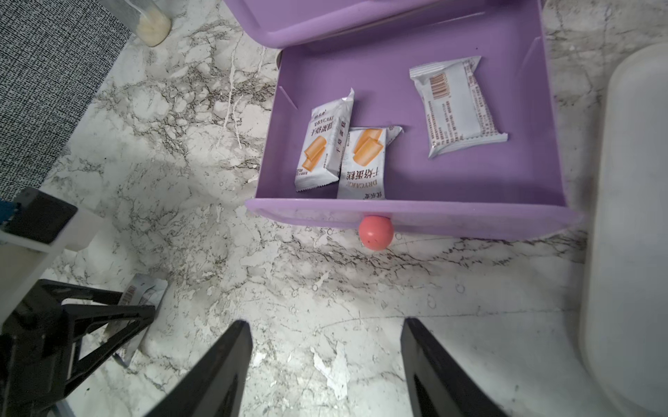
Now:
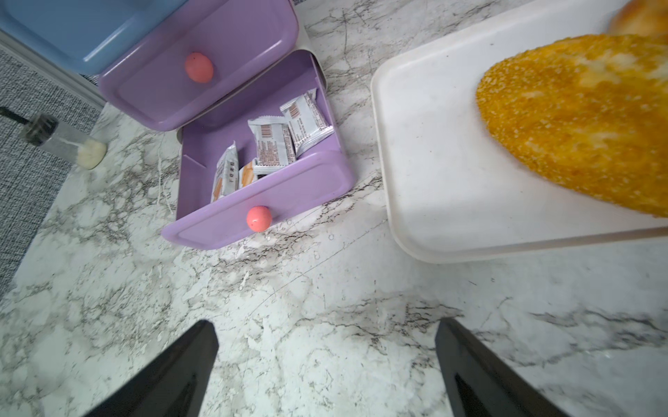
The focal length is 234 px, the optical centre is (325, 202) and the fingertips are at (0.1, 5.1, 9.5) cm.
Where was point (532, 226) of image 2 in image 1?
out of view
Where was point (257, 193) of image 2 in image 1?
[386, 212]
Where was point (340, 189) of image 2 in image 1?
[501, 236]
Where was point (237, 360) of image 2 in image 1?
[296, 371]
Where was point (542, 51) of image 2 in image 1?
out of view
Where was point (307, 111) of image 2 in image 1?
[464, 93]
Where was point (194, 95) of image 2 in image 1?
[325, 9]
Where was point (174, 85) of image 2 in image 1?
out of view
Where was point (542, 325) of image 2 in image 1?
out of view
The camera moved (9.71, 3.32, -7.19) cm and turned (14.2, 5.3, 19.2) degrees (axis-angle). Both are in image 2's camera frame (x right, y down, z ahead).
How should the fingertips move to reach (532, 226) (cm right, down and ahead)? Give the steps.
In image 1: out of view, so can't triangulate
Depth ≈ 17.0 cm
Right of the camera ≈ 15.1 cm
Down from the camera ≈ 1.6 cm
From the fingertips = (right, down, depth) - fingertips = (15.1, 1.6, 17.0) - (0.1, 5.1, 9.5) = (15.0, -3.5, 7.5) cm
Between the fingers? no
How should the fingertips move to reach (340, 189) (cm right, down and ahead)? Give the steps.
In image 1: (501, 236)
Lens distortion: small
Without the rotation = (501, 236) rotated by (-14.2, -5.3, -19.2) degrees = (486, 237)
Shift in x = 486 - 340 = 146 px
Pixels from centre = 486 - 325 = 161 px
Depth = (focal length · move right - pixels from centre · move ahead) / shift = (234 · 9.71 - 161 · (-7.19)) / 146 = (2272.14 - (-1157.59)) / 146 = 3429.73 / 146 = 23.5 cm
Right of the camera = (x - centre x) · depth / focal length = (340 - 325) · 23.5 / 234 = 1.5 cm
Down from the camera = (y - centre y) · depth / focal length = (189 - 202) · 23.5 / 234 = -1.3 cm
From the fingertips = (right, down, depth) - fingertips = (1.5, -1.3, 23.5) - (0.1, 5.1, 9.5) = (1.4, -6.4, 14.0) cm
Between the fingers? no
